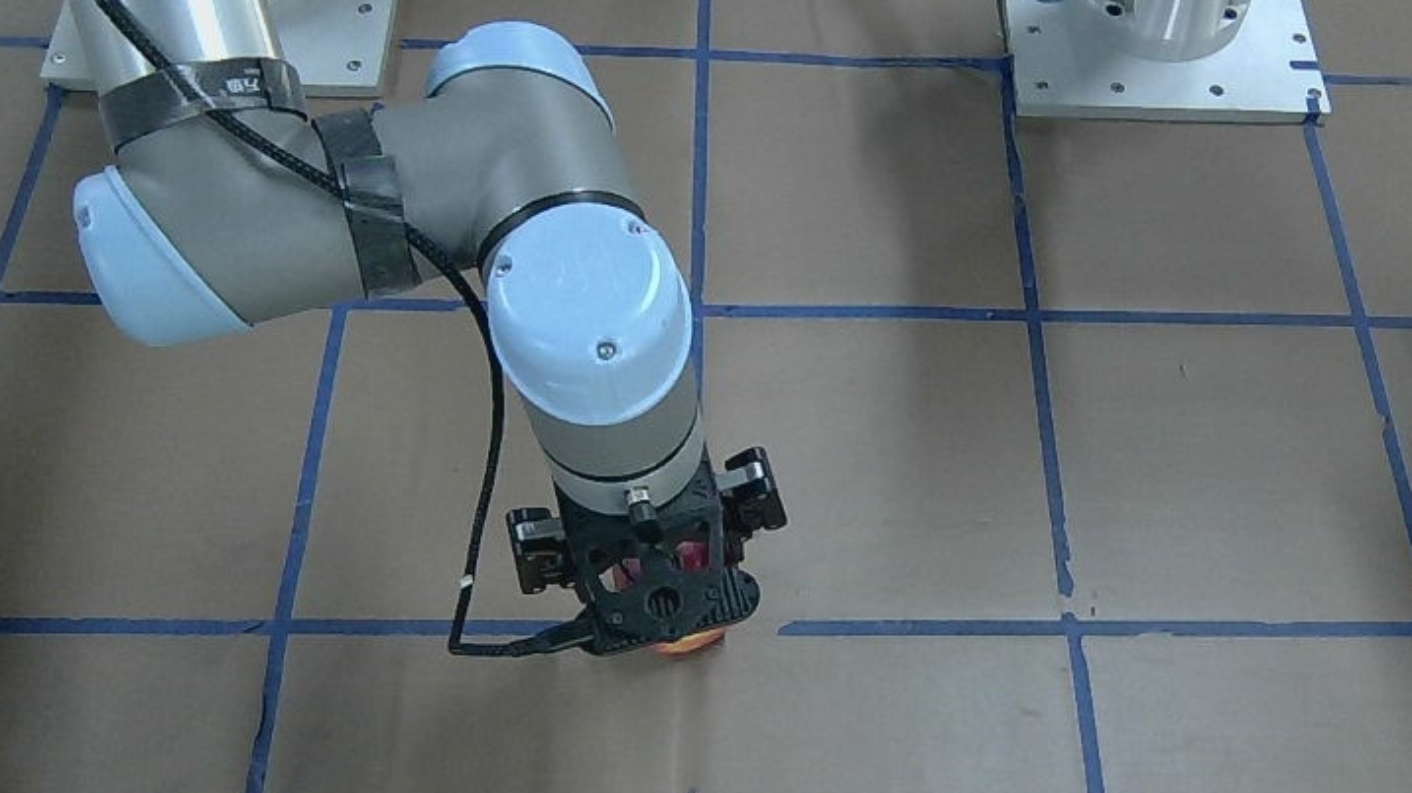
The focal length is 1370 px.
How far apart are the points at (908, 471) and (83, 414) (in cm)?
54.7
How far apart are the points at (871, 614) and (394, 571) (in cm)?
30.1
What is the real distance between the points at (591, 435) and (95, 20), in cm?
25.2
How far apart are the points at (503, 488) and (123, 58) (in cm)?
41.5
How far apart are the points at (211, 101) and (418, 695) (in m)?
0.41
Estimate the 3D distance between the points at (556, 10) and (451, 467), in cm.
41.7
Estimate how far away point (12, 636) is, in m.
0.83
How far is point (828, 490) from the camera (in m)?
0.90
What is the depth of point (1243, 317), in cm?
99.0
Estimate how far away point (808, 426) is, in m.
0.93
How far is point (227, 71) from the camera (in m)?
0.54
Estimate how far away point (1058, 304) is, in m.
0.98
